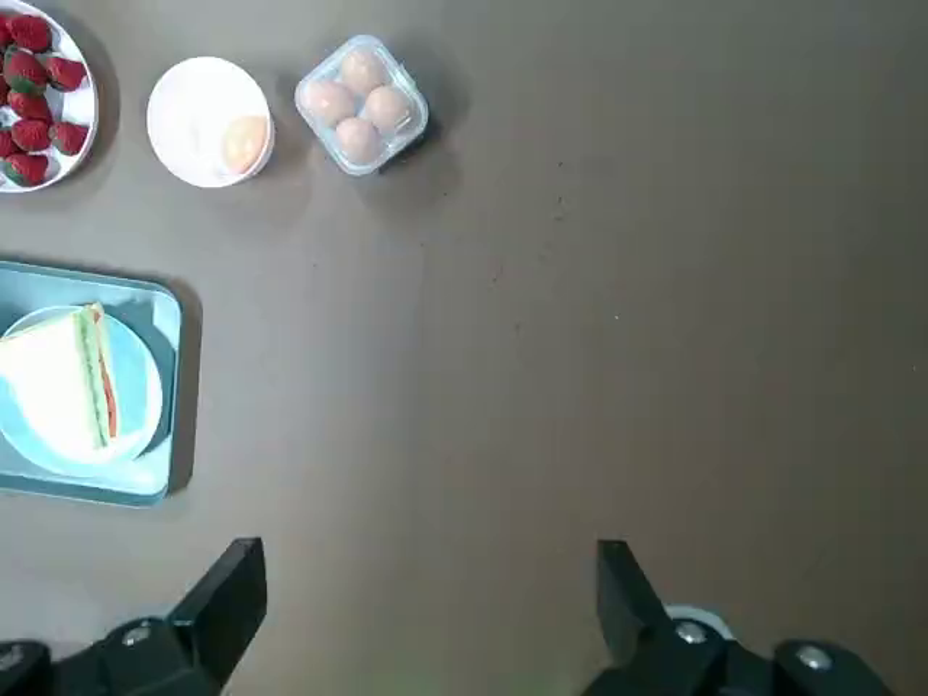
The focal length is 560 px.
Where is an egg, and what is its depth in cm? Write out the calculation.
Pixel: (363, 65)
Edge pixels: (350, 52), (373, 87)
Span in the image = √((373 − 350)² + (87 − 52)²) = 42 px
Physical span ≈ 3.5 cm
Distance from the camera = focal length × physical span / span in the image = 560 × 3.5 / 42 = 46.7 cm
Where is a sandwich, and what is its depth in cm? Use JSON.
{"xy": [55, 366], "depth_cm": 55.8}
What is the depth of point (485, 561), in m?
0.63
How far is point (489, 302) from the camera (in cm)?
59.2
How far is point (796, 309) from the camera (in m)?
0.59
